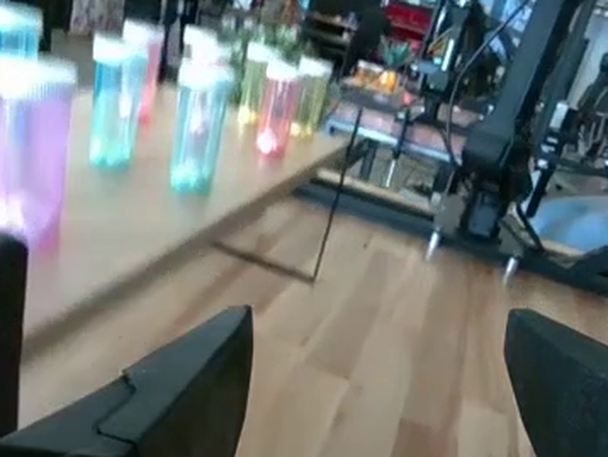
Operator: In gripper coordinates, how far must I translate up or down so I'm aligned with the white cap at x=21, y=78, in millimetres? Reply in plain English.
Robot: It's 44 mm up.
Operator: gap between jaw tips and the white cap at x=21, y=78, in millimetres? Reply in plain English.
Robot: Distance is 141 mm.
